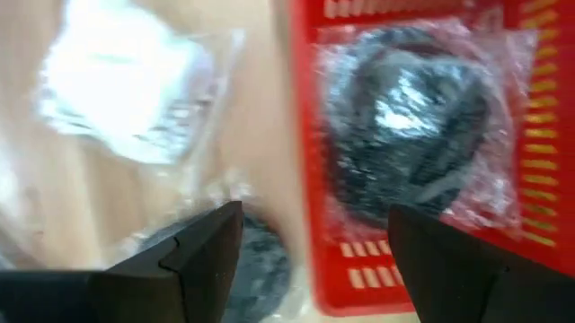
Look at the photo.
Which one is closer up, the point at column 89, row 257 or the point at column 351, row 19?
the point at column 351, row 19

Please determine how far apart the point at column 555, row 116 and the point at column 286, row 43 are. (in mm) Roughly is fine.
135 millimeters

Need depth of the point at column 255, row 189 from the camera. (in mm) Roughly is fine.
177 millimeters

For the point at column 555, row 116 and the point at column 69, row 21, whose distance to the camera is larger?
the point at column 69, row 21

